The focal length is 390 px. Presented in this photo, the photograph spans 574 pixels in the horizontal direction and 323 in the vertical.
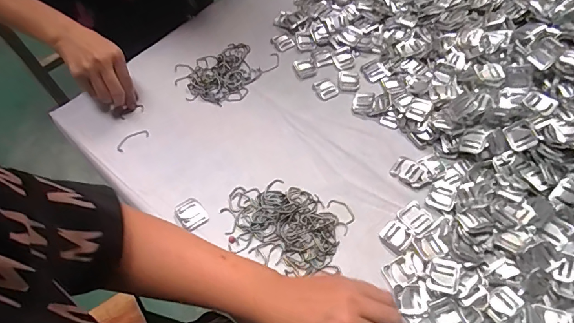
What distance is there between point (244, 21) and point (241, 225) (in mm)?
372

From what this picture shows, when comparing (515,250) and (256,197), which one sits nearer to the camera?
(515,250)

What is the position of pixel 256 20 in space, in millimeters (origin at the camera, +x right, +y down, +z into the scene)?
(-51, -239, 670)

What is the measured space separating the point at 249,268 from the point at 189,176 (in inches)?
7.38

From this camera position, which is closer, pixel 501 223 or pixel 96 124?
pixel 501 223

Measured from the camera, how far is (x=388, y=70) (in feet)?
1.937

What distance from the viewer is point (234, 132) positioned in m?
0.551

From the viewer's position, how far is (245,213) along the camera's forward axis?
1.583ft

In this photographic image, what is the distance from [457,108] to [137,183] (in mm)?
428

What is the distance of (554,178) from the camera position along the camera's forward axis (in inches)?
17.81

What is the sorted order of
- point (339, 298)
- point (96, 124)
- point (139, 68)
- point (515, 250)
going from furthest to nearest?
point (139, 68) > point (96, 124) > point (515, 250) > point (339, 298)

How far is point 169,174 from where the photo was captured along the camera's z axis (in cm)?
51.9

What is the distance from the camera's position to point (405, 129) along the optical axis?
1.750ft

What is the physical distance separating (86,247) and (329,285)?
20.7 centimetres

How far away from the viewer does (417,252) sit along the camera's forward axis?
441 millimetres

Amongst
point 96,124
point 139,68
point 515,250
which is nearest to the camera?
point 515,250

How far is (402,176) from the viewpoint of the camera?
0.495 m

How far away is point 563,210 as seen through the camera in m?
0.434

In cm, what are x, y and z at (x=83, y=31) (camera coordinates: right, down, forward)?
(-27.7, -17.7, 53.4)

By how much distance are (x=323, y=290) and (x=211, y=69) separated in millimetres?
391

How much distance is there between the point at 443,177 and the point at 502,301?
0.495ft

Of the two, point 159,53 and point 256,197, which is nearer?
point 256,197

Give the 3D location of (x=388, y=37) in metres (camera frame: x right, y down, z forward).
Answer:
(0.159, -0.194, 0.617)
